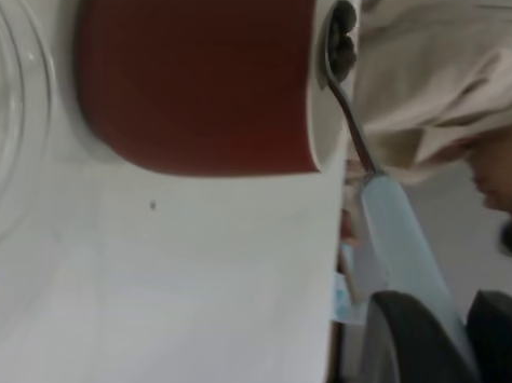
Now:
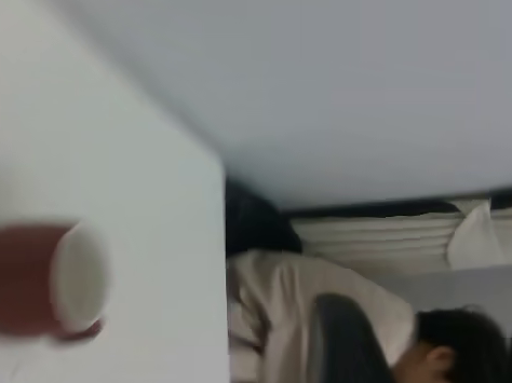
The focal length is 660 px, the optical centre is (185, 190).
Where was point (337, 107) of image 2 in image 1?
out of view
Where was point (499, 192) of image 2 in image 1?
out of view
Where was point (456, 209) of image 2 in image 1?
out of view
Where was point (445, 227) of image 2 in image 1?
out of view
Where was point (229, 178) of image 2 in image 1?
out of view
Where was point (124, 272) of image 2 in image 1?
hidden
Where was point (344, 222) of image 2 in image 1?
out of view
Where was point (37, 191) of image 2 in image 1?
out of view
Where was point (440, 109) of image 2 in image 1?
out of view
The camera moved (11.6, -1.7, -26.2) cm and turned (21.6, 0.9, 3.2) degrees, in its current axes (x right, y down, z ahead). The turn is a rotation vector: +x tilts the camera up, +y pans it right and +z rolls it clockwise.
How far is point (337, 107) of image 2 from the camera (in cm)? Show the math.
Match in image 1: out of view, so can't triangulate
Depth ~ 88.8 cm
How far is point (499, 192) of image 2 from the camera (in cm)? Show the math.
Match in image 1: out of view, so can't triangulate
Depth ~ 125.7 cm
